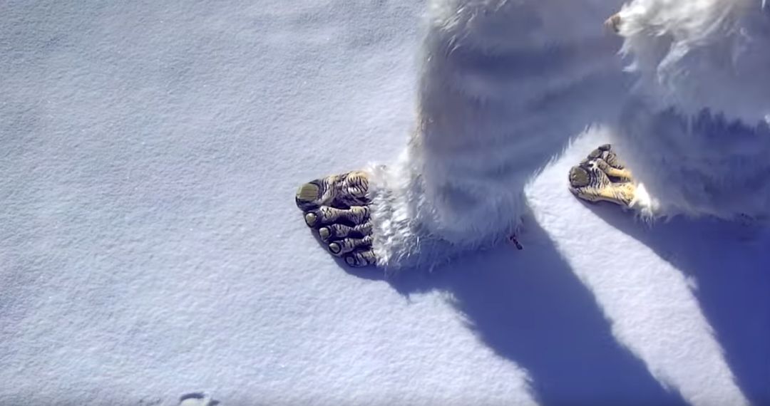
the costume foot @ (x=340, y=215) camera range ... 70 in
